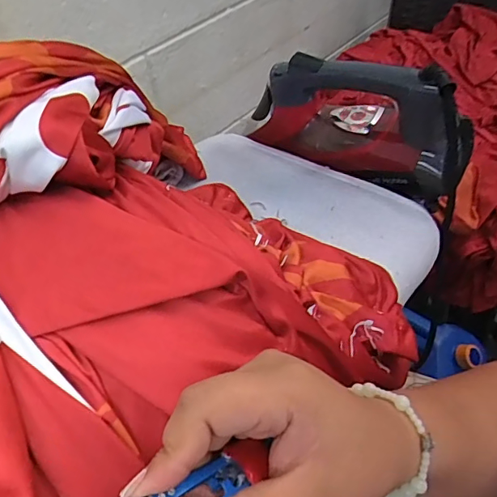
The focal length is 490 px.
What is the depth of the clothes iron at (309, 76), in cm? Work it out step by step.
Opposite edges: (270, 71), (472, 148)
Actual size across the view ~ 25.0 cm
Apparent size = sqrt((472 - 270)**2 + (148 - 71)**2) = 216 px
Distance = focal length * actual size / apparent size = 490 * 25.0 / 216 = 56.7 cm
